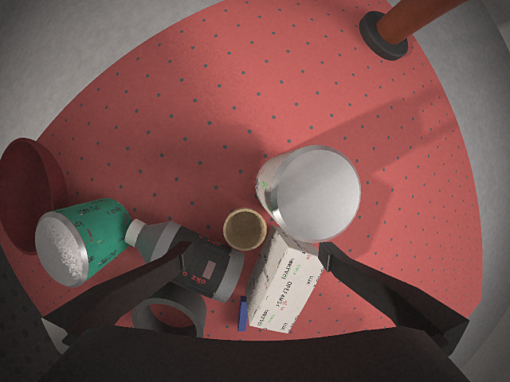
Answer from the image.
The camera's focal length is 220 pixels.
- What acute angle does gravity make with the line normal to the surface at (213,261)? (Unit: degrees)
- 40°
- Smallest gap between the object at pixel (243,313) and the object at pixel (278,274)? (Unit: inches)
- 0.4 inches
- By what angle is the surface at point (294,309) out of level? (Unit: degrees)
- 0°
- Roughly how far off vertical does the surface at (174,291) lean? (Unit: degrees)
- 0°
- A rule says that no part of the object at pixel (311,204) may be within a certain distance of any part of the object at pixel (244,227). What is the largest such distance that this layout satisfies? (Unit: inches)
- 0.3 inches
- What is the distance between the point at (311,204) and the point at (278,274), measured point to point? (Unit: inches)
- 3.0 inches
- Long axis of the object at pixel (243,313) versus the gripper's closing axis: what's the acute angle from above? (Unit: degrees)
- 84°
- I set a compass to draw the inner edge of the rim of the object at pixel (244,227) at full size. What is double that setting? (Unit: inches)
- 1.6 inches
